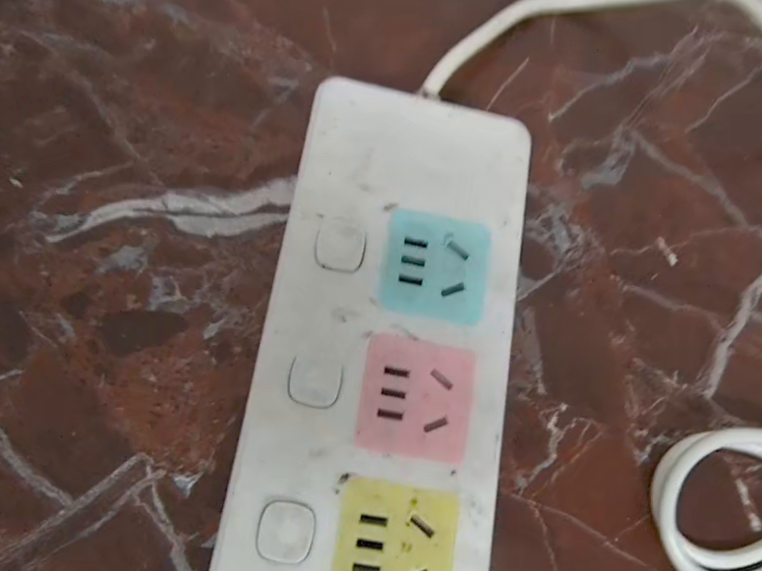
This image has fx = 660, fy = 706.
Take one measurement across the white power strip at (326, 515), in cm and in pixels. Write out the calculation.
Actual span ≈ 7.7 cm
Edge pixels: (227, 494), (490, 551)
Span in the image = √((490 - 227)² + (551 - 494)²) = 269 px
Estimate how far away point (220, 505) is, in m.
0.21
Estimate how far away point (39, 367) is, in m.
0.22
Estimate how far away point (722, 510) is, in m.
0.24
